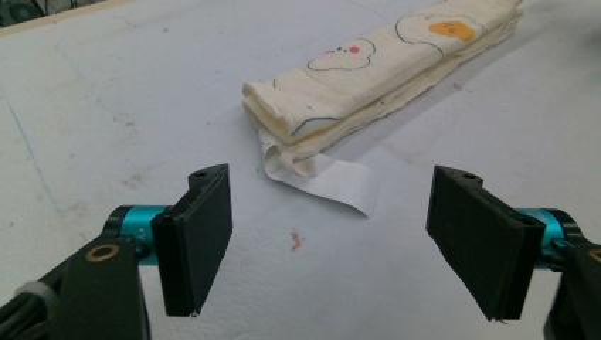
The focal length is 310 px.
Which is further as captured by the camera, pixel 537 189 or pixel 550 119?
pixel 550 119

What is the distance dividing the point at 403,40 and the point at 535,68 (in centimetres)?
12.9

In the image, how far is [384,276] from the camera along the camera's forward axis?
0.497 ft

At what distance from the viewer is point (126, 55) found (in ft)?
0.921

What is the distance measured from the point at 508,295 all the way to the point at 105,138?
0.777 feet

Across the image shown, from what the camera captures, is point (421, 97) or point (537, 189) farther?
point (421, 97)

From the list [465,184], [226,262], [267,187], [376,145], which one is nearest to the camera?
[465,184]

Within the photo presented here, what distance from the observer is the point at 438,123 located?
0.734 feet

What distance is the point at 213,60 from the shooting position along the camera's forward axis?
0.908ft

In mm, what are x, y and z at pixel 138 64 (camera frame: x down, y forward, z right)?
(-94, 272, -144)

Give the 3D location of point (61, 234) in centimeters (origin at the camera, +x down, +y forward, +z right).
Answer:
(3.5, 16.5, -12.9)

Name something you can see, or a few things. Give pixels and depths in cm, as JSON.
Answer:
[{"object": "white label", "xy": [333, 179], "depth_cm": 18.6}]

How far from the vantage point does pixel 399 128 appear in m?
0.220

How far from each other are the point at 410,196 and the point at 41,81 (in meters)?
0.305

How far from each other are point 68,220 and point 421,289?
0.629ft

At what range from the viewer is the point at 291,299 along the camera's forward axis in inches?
5.68

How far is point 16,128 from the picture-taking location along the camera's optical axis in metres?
0.219

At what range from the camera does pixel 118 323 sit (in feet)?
0.159
